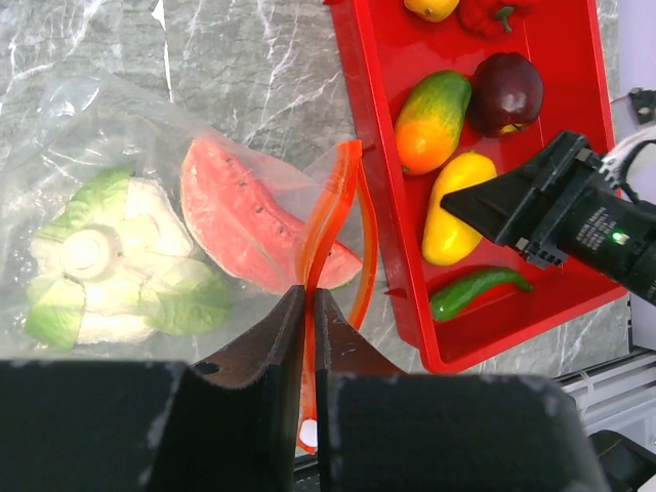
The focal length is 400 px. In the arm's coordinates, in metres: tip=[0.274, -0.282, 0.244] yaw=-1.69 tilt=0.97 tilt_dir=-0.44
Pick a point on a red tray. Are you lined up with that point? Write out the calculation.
Red tray: at (391, 48)
Spot straight below the gripper: (233, 275)
Error right in the picture ≈ 0.170 m
Error up in the picture ≈ 0.228 m
Picture right, in the arm's axes = (cos(yaw), sin(yaw)) = (cos(-1.69), sin(-1.69)) = (-0.119, -0.993)
Picture up, in the arm's axes = (-sin(yaw), cos(yaw)) = (0.993, -0.119)
Move = error right × picture right + error up × picture up = 0.170 × (-0.119, -0.993) + 0.228 × (0.993, -0.119) = (0.206, -0.196) m
Target = tip + move = (0.274, -0.282) + (0.206, -0.196) = (0.480, -0.478) m
Length of the move = √(0.206² + (-0.196)²) = 0.284 m
Lined up (within 0.02 m)? 0.284 ≥ 0.02, so no
